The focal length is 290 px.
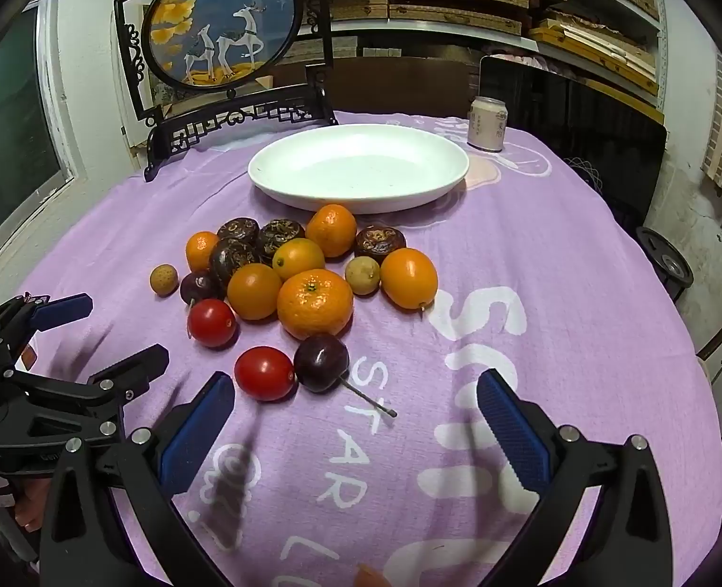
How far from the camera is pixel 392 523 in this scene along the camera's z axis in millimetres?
101

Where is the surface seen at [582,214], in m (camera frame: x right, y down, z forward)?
(0.269, -0.094, 0.268)

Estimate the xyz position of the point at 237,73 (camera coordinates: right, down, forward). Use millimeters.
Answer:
(-230, -412, 394)

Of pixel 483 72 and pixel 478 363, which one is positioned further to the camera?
pixel 483 72

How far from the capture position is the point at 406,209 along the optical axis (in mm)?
251

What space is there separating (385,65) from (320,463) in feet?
4.107

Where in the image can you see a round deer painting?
(219, 32)

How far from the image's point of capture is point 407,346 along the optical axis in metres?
0.170

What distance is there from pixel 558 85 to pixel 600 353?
108.79 inches

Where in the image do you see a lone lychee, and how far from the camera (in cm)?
(163, 279), 19.5 cm

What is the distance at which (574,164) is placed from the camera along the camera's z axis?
864 millimetres

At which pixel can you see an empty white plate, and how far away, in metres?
(359, 165), 0.346 metres

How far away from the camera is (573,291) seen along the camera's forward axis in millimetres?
188

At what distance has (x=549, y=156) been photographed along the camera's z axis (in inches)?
16.02

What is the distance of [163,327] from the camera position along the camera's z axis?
0.597 ft

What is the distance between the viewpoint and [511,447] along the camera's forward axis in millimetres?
76

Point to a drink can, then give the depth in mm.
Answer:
(488,123), 383 mm

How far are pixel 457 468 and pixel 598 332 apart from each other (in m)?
0.146

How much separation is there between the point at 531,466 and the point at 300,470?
0.341 ft

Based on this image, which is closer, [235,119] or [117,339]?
[117,339]

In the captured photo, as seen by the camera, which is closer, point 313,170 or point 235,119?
point 313,170
